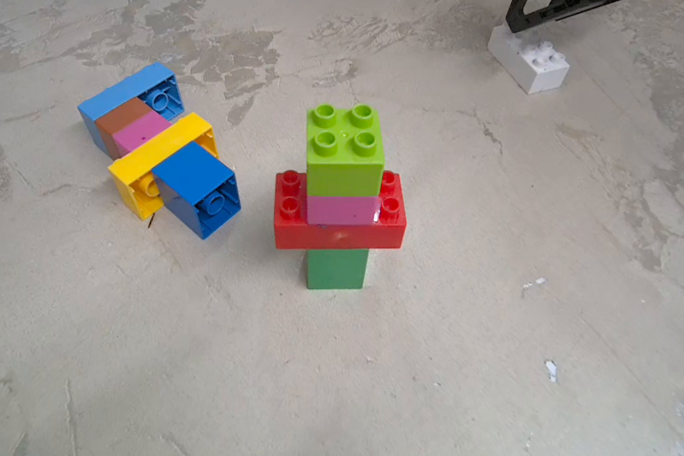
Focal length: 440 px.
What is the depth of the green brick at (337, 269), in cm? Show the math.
Physical size ≈ 3.2 cm
Edge pixels: (307, 269), (366, 269)
Size in pixels = 366 - 307 = 59 px
Depth = focal length · physical size / size in pixels = 440 · 3.2 / 59 = 23.9 cm
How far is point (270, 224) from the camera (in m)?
0.27
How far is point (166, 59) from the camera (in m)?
0.36
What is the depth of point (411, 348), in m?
0.23
